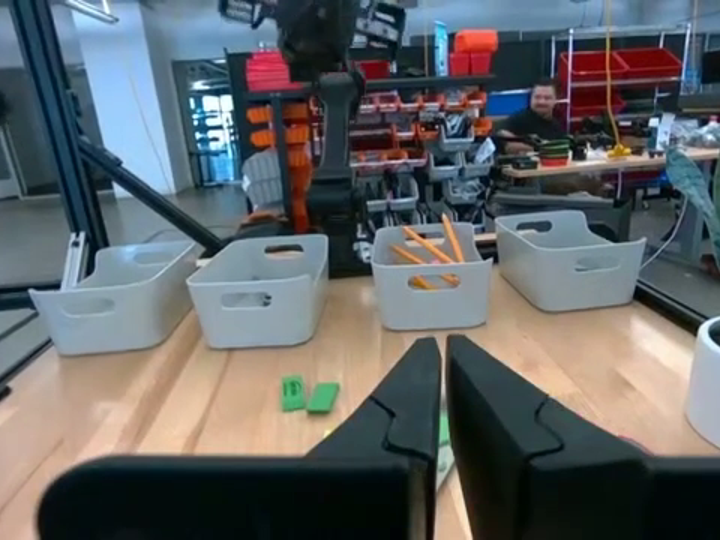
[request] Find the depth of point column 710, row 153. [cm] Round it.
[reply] Around 240 cm.
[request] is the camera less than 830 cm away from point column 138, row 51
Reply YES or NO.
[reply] YES
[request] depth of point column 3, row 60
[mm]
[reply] 4847 mm from the camera.
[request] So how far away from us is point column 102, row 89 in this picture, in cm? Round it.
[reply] Depth: 503 cm.
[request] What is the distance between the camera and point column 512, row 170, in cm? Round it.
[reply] 228 cm, roughly.
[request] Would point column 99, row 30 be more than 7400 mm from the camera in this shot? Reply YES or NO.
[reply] NO
